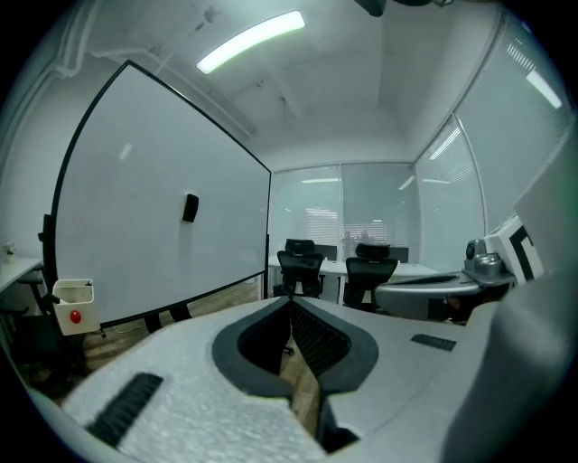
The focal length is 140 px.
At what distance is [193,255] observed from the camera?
0.499 m

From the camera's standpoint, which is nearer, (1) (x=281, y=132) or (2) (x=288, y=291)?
(2) (x=288, y=291)

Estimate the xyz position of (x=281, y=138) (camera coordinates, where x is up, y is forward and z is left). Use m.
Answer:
(1.871, 2.452, 0.157)

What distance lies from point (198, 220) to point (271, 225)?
1.891 meters

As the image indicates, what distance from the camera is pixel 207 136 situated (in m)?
0.506

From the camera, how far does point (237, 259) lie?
77.4 cm

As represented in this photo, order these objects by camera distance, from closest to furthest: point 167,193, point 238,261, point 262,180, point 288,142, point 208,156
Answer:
point 167,193, point 208,156, point 238,261, point 262,180, point 288,142

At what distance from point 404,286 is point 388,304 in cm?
2.5

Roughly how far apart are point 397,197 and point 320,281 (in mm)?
1639

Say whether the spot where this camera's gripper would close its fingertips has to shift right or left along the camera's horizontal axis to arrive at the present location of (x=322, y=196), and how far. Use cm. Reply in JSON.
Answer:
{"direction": "right", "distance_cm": 52.8}

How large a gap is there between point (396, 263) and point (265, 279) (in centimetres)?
118.7

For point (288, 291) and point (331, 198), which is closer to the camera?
point (288, 291)

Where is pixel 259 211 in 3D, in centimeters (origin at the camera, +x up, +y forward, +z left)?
(14.9, 99.8, 22.0)

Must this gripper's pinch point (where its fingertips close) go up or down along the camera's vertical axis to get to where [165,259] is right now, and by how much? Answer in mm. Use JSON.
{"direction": "down", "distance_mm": 50}

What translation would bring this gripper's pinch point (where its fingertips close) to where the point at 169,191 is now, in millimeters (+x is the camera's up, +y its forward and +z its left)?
(197, 277, 438)

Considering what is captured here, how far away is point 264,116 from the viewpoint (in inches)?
88.77

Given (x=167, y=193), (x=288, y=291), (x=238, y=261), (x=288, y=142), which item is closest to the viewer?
(x=167, y=193)

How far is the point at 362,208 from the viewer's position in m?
1.844

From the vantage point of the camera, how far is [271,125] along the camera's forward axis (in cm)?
251.2

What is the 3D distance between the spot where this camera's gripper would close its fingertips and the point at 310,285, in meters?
1.518

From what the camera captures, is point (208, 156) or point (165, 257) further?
point (208, 156)

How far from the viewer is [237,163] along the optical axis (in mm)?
729

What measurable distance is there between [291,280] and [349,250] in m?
0.969

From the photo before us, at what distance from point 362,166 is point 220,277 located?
229.7 cm

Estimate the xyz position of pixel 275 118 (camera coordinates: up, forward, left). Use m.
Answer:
(2.313, 2.310, 0.287)

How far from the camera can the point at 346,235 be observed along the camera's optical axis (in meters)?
1.917

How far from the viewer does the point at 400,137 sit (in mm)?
1630
